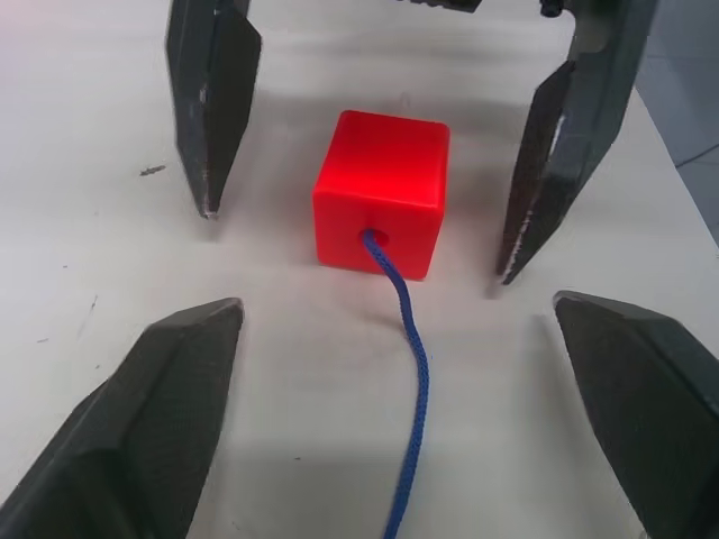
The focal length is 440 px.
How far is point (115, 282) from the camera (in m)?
0.115
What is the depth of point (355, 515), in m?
0.087
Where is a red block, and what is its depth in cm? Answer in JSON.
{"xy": [383, 176], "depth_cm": 9.9}
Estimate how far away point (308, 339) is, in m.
0.106
